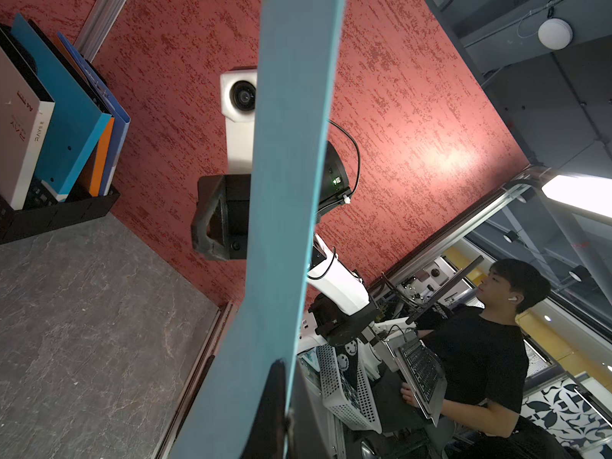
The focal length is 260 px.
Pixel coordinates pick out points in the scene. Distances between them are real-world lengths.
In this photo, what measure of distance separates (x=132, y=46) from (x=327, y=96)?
835 mm

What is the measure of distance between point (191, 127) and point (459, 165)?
740mm

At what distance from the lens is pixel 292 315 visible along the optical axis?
0.257ft

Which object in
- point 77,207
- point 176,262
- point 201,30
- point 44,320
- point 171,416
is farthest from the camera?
point 176,262

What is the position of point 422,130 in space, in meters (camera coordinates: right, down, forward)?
(0.300, -0.243, 0.702)

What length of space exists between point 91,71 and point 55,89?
0.290 feet

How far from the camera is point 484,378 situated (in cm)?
119.9

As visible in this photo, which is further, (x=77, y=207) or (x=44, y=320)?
(x=77, y=207)

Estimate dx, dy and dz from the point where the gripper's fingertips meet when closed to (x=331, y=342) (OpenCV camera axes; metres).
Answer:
(0.054, 0.152, 0.406)

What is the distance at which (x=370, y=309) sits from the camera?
1.584ft

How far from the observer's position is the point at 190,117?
2.253 feet

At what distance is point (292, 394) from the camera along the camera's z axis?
7.6 centimetres

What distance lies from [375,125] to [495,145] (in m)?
0.313

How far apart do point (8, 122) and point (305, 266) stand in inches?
23.48

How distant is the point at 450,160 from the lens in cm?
72.8

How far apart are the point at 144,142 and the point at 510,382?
1577 mm

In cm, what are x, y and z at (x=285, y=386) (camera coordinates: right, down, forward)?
(-0.6, 4.4, 7.8)

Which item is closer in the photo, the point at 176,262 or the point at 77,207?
the point at 77,207

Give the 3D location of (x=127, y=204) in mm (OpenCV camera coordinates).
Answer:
(-561, -75, 763)

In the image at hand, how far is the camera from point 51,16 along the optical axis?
1.668ft

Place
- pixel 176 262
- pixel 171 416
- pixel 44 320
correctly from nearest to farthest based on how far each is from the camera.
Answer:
pixel 44 320 → pixel 171 416 → pixel 176 262

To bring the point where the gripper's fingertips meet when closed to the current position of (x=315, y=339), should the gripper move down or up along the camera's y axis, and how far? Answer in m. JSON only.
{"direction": "down", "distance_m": 0.156}

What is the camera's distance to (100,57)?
0.631m

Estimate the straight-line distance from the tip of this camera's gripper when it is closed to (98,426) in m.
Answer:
0.550

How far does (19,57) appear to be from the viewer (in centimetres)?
36.1

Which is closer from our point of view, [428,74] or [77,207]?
[77,207]

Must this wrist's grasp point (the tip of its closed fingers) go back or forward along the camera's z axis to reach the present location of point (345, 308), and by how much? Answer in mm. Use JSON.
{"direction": "forward", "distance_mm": 374}
